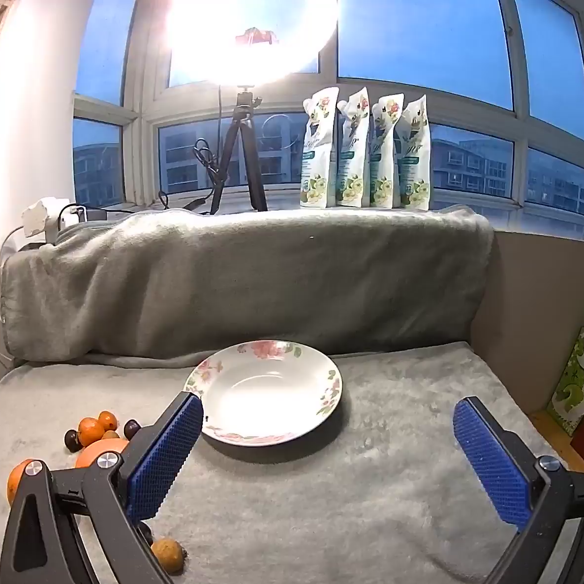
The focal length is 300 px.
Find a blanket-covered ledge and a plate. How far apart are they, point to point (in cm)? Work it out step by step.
Blanket-covered ledge: pixel (245, 276), depth: about 36.3 cm
Plate: pixel (270, 391), depth: about 34.8 cm
Gap in the image plane: about 14.3 cm
Depth gap = 36.3 - 34.8 = 1.5 cm
Distance = sqrt(gap in the image plane^2 + depth gap^2) = sqrt(14.3^2 + 1.5^2) = 14.4 cm
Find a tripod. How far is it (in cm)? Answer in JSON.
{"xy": [245, 128], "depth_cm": 38.4}
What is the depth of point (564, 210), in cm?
120.4
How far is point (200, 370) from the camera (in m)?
0.343
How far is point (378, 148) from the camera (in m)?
0.490
